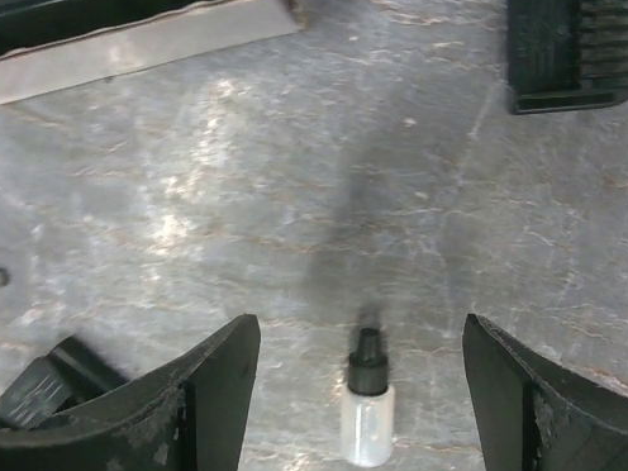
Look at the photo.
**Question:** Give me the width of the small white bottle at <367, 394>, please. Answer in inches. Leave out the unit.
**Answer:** 0.8

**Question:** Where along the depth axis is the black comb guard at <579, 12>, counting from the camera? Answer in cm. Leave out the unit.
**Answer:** 15.7

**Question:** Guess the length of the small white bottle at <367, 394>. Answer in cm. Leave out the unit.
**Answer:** 5.5

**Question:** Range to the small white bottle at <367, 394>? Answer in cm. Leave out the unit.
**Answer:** 18.6

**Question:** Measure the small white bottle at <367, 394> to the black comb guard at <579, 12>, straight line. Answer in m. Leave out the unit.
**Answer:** 0.149

